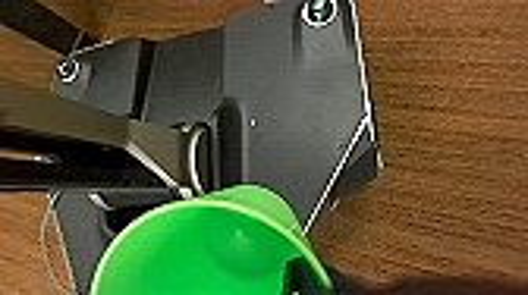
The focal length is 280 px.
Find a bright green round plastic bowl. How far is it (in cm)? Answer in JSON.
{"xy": [193, 243], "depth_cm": 16.7}
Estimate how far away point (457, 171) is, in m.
0.624
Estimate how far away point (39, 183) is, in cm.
23.7
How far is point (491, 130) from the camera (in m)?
0.618
